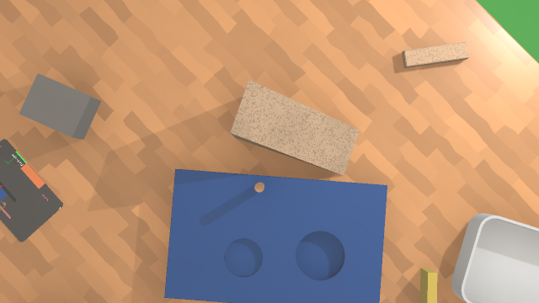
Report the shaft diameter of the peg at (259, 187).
0.8 cm
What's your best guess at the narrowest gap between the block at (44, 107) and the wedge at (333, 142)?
13.3 cm
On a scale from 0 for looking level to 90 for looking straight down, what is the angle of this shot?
88 degrees
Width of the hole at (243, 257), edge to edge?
3.5 cm
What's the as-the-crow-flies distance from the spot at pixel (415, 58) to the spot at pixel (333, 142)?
11.1 cm
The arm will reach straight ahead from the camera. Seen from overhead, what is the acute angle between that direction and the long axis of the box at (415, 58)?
87 degrees
